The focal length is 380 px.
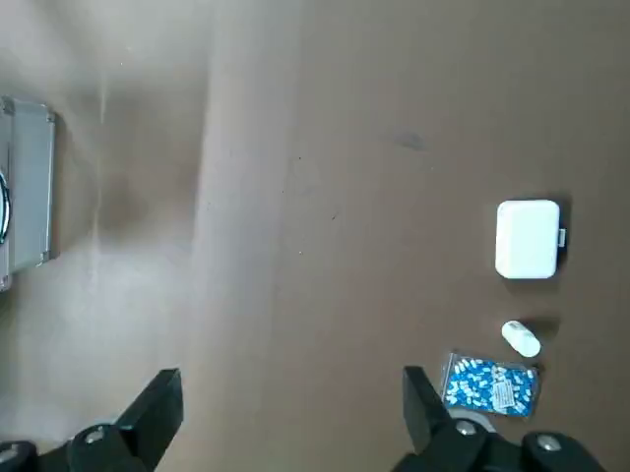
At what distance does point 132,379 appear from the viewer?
64.5 cm

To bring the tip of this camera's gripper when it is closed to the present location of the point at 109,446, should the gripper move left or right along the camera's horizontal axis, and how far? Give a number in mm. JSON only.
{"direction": "left", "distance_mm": 41}

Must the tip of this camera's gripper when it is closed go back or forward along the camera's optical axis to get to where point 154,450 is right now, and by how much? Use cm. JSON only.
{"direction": "back", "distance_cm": 3.9}

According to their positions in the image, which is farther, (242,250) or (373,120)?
(242,250)

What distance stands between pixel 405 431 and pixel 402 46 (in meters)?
0.58

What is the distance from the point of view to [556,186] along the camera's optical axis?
533 mm

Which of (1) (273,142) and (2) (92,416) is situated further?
(2) (92,416)

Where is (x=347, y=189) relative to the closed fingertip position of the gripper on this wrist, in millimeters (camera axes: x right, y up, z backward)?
(55, 126, -405)

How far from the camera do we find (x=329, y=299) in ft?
1.94

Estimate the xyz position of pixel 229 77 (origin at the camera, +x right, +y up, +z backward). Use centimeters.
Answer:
(-12.5, 23.3, -54.9)

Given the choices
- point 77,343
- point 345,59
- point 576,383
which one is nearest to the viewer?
point 345,59

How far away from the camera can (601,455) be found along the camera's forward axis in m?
0.59

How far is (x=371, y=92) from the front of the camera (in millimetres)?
535

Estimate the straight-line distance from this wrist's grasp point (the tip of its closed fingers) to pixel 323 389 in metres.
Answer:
0.50

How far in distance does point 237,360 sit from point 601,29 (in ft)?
2.30

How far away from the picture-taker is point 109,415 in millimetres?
660

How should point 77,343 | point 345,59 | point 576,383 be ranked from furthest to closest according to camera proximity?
1. point 77,343
2. point 576,383
3. point 345,59

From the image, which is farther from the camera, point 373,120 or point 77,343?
point 77,343

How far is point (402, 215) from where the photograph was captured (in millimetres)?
559

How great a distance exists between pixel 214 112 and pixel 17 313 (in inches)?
19.09

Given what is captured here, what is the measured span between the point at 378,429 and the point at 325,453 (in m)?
0.10

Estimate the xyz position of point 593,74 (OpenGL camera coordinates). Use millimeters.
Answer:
(370, 219, -506)

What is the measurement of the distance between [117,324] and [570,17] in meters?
0.81

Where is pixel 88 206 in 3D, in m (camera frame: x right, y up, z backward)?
(-0.363, 0.049, -0.602)

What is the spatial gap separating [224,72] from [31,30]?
300 millimetres

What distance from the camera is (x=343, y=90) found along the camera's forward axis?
0.54 meters

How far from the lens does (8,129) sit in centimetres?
50.5
